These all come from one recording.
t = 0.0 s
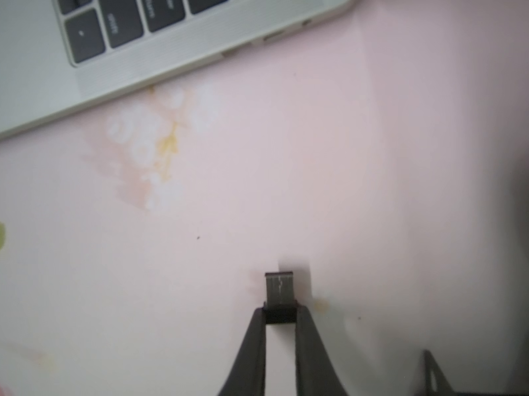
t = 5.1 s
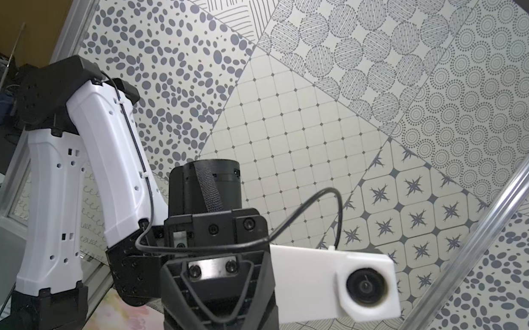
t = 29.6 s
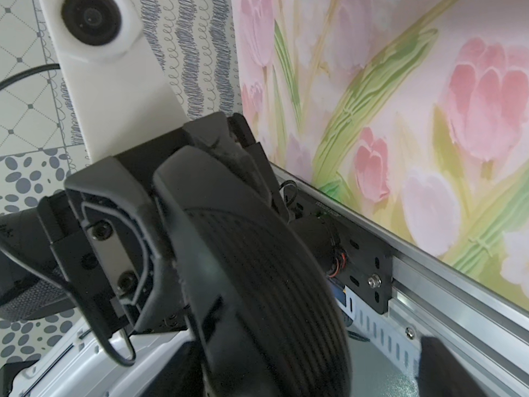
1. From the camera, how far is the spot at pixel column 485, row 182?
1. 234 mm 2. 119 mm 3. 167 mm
1.
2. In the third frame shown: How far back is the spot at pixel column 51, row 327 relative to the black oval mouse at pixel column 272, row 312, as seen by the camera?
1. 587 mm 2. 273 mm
1.
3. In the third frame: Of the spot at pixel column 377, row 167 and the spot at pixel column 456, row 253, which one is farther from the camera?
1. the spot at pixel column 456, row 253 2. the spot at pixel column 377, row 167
2.
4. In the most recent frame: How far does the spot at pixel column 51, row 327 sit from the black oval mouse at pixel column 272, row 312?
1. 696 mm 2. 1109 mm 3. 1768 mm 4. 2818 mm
1.
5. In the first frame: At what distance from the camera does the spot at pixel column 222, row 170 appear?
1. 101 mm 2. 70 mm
1.
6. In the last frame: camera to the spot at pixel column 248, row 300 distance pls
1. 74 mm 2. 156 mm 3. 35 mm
1.
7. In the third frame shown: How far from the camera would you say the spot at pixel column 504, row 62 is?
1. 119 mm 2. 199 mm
2.
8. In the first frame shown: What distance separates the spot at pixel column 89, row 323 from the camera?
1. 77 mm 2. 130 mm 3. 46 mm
2.
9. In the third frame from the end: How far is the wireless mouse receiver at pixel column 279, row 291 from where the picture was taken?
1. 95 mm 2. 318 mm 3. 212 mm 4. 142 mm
1.
